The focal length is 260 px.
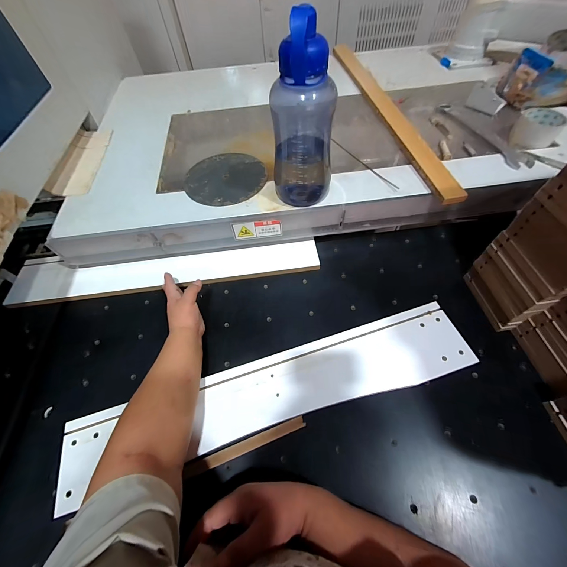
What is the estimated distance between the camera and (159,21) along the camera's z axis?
4.692 feet

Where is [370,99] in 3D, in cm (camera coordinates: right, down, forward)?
(23.0, -48.8, 69.5)

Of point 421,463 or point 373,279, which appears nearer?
point 421,463

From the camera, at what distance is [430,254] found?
57.2 centimetres

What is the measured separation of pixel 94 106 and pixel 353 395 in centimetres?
96.1

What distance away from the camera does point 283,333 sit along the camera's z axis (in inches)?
19.39

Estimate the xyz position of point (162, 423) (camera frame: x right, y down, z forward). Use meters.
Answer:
(-0.148, 0.173, 0.322)

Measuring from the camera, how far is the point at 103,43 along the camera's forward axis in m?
0.770

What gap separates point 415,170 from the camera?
54.9 centimetres

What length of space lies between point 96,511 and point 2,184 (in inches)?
20.49

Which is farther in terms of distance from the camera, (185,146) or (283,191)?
(185,146)

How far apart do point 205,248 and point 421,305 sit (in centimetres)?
45.8

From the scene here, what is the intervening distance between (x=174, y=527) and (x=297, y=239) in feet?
1.597

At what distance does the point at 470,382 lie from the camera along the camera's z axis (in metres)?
0.434

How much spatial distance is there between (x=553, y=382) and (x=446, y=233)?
33.1cm

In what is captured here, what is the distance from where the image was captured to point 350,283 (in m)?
0.547

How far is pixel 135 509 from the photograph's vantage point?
0.238 m

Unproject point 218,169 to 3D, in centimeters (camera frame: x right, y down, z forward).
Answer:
(-14.6, -25.5, 58.8)

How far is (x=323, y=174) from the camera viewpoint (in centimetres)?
48.0

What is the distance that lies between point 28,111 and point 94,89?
28.0cm

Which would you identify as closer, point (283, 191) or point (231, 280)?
point (283, 191)
